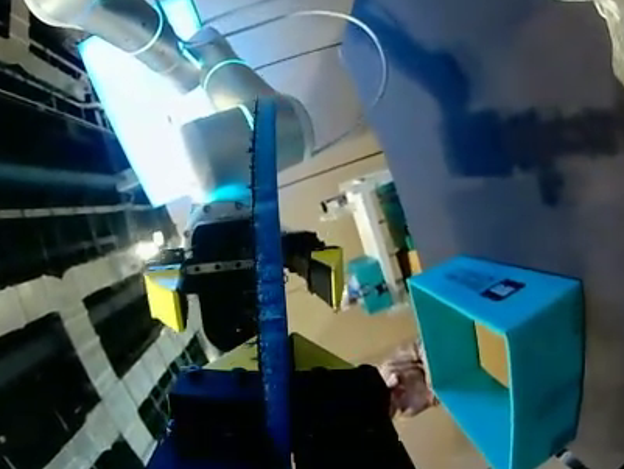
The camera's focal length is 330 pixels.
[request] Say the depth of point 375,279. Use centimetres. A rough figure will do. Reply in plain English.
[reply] That's 185 cm.
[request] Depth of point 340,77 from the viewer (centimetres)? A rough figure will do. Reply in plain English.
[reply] Looks like 204 cm.
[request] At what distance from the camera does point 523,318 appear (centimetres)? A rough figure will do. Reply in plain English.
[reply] Approximately 32 cm.
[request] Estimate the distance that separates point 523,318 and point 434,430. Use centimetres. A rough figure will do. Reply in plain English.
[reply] 203 cm
